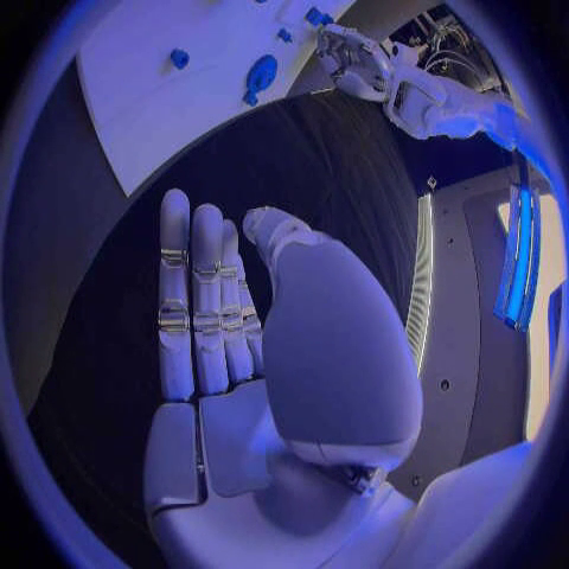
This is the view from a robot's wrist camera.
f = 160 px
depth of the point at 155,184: 18.1 centimetres.
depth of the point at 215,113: 19.3 centimetres.
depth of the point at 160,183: 18.6 centimetres.
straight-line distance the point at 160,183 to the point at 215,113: 12.9 centimetres.
